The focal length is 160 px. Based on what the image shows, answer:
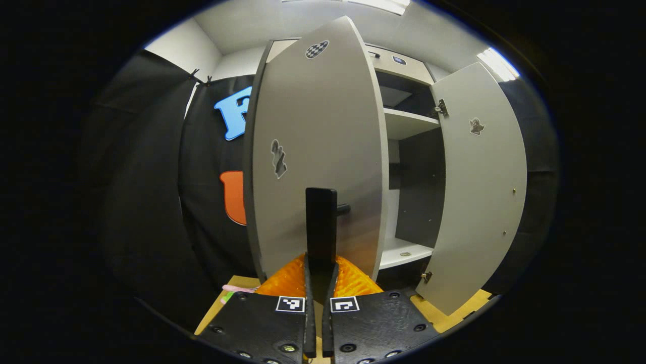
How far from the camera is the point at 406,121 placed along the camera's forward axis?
35.8cm

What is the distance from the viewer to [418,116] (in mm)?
320

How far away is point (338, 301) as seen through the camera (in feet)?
0.207

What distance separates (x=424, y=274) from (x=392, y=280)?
159 millimetres

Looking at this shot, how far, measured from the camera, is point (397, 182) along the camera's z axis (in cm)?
59.5

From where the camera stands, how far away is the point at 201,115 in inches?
25.21

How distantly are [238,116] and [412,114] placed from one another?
76.9 cm

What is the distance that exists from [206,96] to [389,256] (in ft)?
4.054

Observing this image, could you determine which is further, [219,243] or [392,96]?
[219,243]

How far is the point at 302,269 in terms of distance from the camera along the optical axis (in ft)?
0.355

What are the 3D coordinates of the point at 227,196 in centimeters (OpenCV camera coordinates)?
(-45.9, 6.7, 69.5)

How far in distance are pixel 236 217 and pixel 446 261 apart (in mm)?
859

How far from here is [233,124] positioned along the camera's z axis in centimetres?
68.4

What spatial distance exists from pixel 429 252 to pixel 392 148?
0.452 meters

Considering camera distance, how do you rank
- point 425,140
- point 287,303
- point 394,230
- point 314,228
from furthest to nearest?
1. point 394,230
2. point 425,140
3. point 314,228
4. point 287,303

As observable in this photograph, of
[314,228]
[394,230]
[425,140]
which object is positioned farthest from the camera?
[394,230]

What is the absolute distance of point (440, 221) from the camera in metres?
0.349

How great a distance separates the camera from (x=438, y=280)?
0.924 feet

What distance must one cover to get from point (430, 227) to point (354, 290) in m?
0.441

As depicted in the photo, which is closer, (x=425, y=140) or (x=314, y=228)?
(x=314, y=228)

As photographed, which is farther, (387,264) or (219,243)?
(219,243)

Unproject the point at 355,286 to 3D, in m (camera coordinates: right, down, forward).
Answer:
(0.022, 0.075, 0.084)

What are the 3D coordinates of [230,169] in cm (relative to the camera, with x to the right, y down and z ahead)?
(-43.8, -8.6, 69.5)
